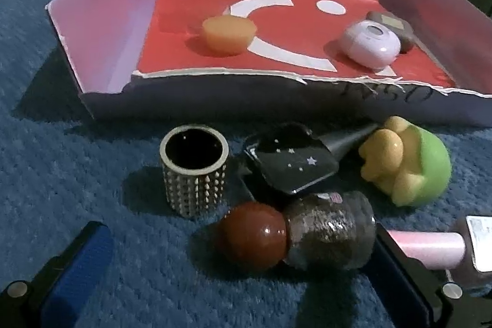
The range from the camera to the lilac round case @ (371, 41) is 19.6cm.
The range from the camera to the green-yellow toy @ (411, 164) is 11.4cm.
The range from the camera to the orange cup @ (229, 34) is 19.2cm.
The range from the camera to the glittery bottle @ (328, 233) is 9.5cm.
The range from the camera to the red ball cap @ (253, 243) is 9.3cm.
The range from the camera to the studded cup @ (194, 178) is 10.1cm.
